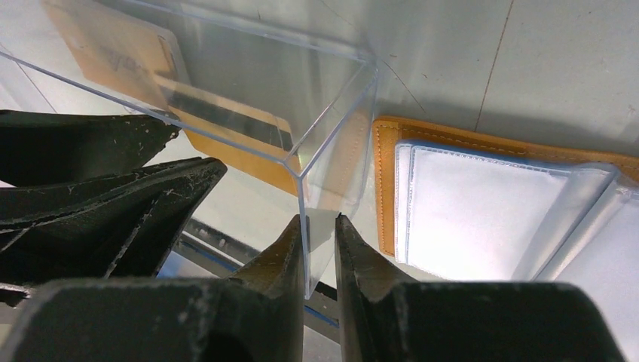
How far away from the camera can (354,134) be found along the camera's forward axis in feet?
0.493

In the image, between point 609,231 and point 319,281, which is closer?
point 609,231

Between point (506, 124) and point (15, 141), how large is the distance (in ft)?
0.677

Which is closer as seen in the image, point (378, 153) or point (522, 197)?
point (522, 197)

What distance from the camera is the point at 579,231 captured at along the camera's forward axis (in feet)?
0.388

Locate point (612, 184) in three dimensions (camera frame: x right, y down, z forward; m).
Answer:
(0.093, 0.001, 0.102)

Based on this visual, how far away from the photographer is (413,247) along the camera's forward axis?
7.07 inches

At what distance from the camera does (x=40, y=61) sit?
26.6 centimetres

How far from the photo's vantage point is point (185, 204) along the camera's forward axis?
0.535ft

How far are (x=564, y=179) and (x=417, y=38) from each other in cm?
6.9

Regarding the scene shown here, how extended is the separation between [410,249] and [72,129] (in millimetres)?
185

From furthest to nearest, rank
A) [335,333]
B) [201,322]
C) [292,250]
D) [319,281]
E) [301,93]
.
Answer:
[335,333] > [319,281] > [301,93] > [292,250] > [201,322]

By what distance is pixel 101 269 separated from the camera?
5.46 inches

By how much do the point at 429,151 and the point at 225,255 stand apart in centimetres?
31.0

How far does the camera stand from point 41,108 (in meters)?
0.351

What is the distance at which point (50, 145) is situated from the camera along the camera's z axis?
156mm

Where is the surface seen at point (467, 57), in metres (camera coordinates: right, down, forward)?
(0.047, -0.041, 0.105)
